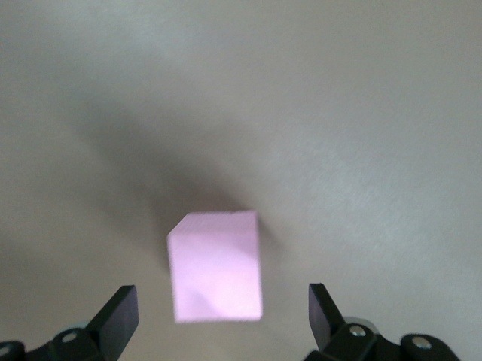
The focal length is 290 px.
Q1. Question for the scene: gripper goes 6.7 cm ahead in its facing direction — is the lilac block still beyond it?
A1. No

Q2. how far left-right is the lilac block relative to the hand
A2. 0.9 cm to the left

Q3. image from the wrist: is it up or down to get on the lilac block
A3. Up

